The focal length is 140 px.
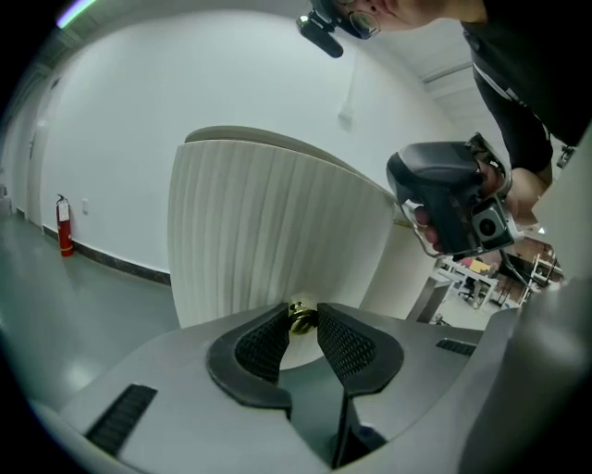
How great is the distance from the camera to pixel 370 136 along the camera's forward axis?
0.844 meters

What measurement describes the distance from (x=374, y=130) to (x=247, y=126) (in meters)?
0.905

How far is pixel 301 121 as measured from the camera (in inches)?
27.06

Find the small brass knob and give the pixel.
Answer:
(301, 317)

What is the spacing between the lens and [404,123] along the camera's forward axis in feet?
2.994

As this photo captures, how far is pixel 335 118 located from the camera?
726 millimetres

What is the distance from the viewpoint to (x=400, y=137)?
0.929 metres

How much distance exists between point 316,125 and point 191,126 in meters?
0.712

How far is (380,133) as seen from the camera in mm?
864

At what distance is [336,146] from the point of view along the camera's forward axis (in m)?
0.789

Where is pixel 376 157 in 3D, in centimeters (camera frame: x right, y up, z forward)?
(57.9, 60.0, 89.9)

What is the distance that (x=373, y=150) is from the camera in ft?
2.877

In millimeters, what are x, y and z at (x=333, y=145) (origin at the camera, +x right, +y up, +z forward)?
(216, 579, 782)
